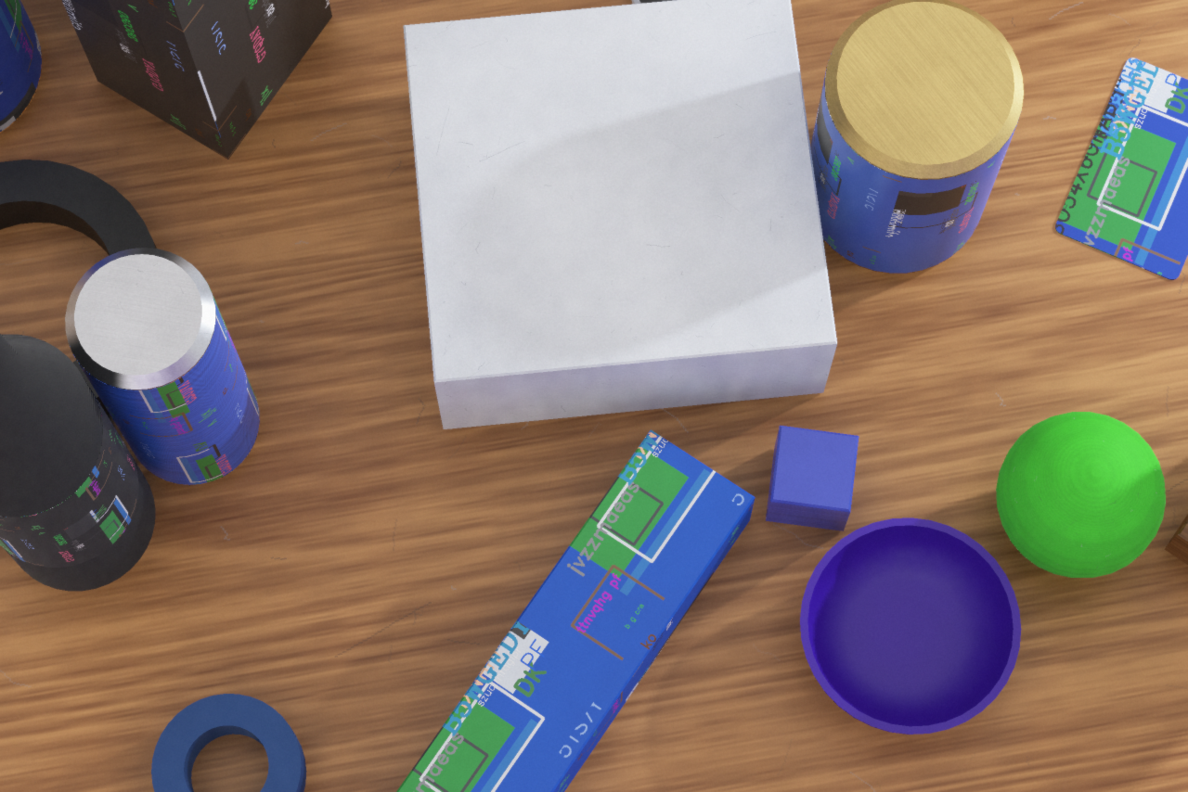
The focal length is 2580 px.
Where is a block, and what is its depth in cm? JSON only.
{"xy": [812, 478], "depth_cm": 99.6}
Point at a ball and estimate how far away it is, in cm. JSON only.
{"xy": [1080, 494], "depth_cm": 96.1}
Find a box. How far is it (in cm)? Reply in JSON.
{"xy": [617, 210], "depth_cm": 99.4}
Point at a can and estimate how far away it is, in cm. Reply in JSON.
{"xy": [912, 133], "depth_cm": 95.3}
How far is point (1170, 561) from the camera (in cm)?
101.8
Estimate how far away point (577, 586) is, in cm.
97.7
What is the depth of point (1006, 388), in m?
1.04
